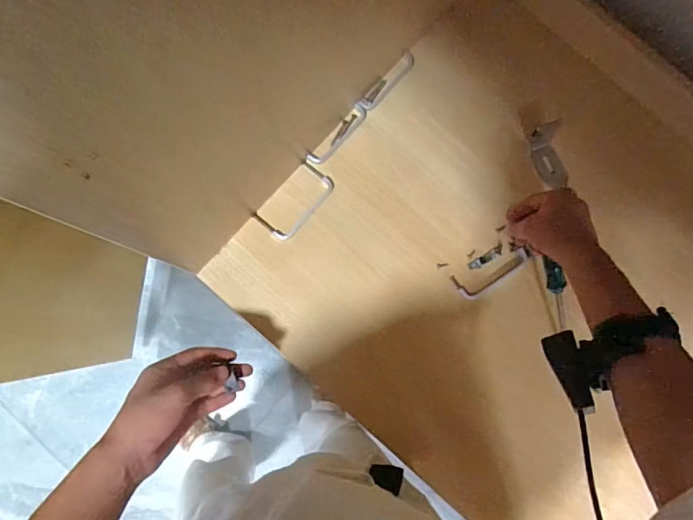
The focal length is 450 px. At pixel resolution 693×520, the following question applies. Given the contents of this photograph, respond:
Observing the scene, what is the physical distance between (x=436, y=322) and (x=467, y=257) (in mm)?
93

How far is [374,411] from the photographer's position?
0.563m

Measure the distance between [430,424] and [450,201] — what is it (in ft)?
0.939

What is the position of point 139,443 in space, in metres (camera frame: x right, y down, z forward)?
(-0.172, 0.152, 0.375)

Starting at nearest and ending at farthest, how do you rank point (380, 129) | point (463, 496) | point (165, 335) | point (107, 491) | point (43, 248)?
1. point (107, 491)
2. point (463, 496)
3. point (380, 129)
4. point (43, 248)
5. point (165, 335)

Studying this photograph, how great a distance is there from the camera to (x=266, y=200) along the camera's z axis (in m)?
0.585

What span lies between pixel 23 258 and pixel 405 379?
0.642m

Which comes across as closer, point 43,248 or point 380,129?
point 380,129

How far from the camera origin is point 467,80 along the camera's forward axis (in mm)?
625

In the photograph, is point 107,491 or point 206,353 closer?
point 107,491

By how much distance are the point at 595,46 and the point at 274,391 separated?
1039 mm

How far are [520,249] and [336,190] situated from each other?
24.9 centimetres

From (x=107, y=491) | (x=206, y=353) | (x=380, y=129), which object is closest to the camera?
(x=107, y=491)

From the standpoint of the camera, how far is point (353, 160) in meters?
0.597

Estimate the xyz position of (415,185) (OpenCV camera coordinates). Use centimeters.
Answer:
(9.2, -9.9, 60.4)

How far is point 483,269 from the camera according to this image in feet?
1.913

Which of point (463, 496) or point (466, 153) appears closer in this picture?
point (463, 496)

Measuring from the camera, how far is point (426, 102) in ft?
2.032

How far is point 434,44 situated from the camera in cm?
62.8

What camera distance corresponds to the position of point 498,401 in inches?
22.17

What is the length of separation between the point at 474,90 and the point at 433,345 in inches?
13.82

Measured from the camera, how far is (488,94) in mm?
622

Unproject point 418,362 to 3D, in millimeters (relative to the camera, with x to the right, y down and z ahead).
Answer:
(90, 129, 571)
